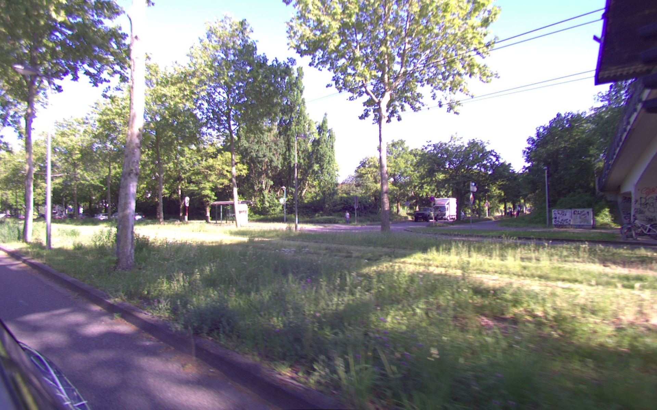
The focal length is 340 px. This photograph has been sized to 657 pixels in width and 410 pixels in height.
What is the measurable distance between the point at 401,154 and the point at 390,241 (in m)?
47.4

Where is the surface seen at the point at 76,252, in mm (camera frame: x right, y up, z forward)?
(-7879, -1515, 10876)

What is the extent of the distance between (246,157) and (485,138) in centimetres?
2976

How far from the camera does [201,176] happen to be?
169ft

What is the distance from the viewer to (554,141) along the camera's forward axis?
119 feet

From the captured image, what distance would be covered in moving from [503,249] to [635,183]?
1961 cm

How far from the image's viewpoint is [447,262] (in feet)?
27.6

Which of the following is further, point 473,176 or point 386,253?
point 473,176

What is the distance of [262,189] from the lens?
49492 millimetres

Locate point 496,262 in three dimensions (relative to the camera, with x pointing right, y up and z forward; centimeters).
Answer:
(403, -133, 797)

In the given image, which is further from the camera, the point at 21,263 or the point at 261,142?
the point at 261,142

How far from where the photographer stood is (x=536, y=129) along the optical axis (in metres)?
36.8

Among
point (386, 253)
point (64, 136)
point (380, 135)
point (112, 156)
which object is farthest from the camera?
point (64, 136)

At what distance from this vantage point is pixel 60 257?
32.6 feet

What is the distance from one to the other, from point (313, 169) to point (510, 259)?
41484 mm

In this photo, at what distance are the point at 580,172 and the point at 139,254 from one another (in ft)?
136

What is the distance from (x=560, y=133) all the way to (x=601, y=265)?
32.8m

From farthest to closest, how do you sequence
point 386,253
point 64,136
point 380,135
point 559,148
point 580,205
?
point 64,136
point 559,148
point 580,205
point 380,135
point 386,253

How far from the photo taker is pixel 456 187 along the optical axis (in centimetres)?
3686

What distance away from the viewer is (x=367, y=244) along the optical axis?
13368 millimetres

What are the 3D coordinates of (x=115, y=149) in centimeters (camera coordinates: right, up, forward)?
(-2440, 619, 4004)

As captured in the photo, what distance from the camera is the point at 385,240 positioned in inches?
539
